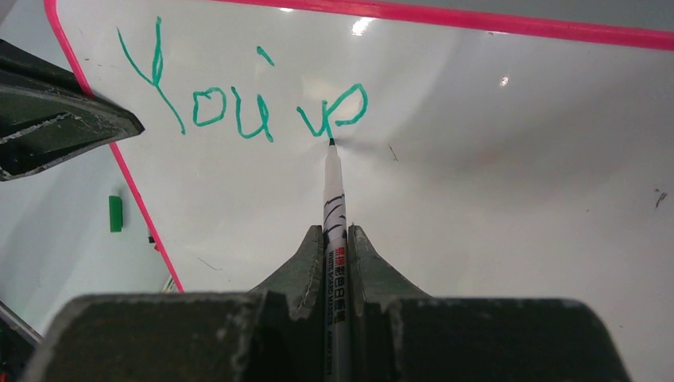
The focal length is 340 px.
Of pixel (587, 194) and pixel (149, 281), the one in front from the camera's view is pixel (587, 194).
Checking pixel (256, 189) against pixel (645, 155), the one with less depth is pixel (645, 155).
Compared with pixel (383, 150), pixel (120, 185) is farther from the lens by 8.6 inches.
The camera is separated from pixel (483, 263) by 8.4 inches.
Taking depth into account, pixel (587, 194) and pixel (383, 150) are 4.2 inches apart.
Between pixel (483, 263) and pixel (645, 155), the distance is 3.9 inches.
